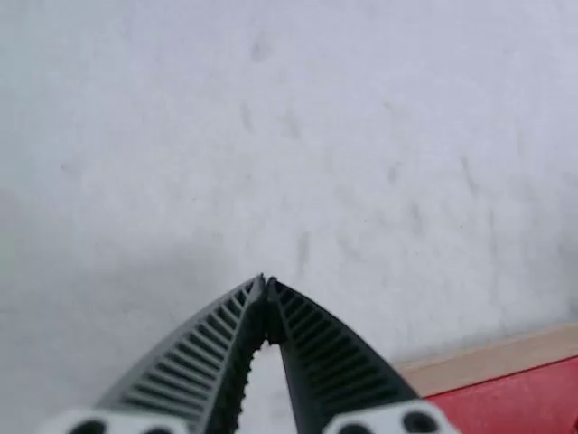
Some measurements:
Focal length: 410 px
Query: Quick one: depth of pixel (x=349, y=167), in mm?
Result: 160
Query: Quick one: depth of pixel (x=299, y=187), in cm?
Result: 15.6
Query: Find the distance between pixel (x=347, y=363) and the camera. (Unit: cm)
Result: 9.1
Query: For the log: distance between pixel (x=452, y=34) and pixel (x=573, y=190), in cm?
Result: 8.2
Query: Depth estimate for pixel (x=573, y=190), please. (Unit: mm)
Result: 169
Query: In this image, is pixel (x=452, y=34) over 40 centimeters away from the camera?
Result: No
